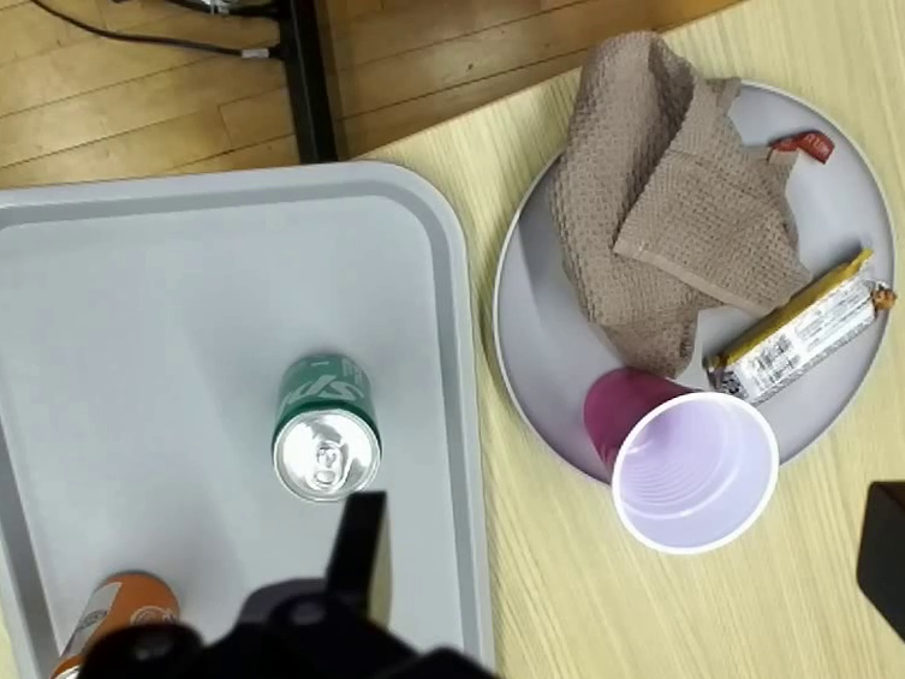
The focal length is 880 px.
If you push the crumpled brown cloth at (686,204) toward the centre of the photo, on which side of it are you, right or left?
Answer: right
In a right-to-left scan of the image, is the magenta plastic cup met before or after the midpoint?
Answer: before
